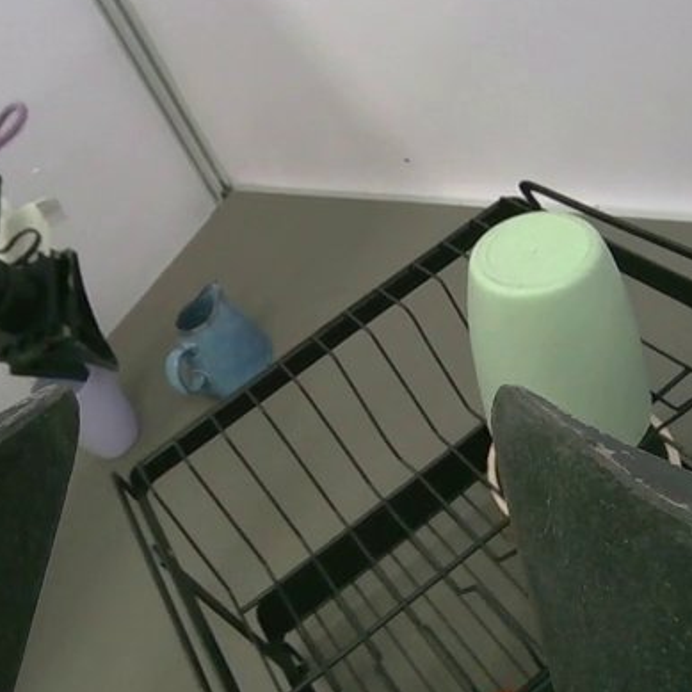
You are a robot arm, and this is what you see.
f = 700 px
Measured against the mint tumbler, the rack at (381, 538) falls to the left in the image.
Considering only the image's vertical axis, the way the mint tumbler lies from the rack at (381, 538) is up.
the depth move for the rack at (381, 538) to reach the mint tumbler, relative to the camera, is closer
